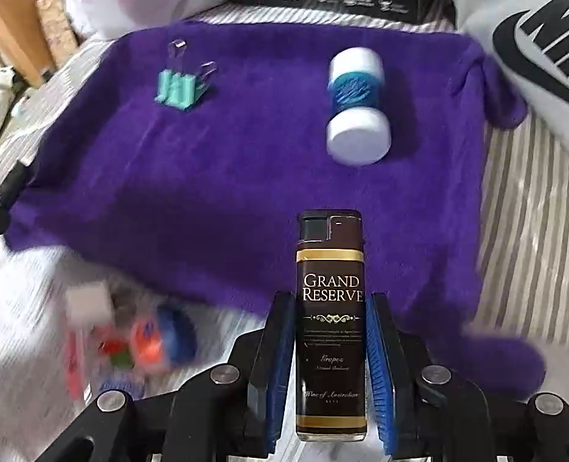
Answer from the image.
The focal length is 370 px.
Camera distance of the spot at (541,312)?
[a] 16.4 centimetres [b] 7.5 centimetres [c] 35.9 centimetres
a
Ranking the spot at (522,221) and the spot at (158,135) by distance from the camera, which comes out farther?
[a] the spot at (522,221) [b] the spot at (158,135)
b
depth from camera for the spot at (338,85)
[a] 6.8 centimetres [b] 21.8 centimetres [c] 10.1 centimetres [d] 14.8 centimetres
b
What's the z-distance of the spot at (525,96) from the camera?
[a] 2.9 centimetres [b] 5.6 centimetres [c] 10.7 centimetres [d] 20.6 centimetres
d
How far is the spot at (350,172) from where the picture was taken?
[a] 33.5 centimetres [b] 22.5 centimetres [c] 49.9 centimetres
b
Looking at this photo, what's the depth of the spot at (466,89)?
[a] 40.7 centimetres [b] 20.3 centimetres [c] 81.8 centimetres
b
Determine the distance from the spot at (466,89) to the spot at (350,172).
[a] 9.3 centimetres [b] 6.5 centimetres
a
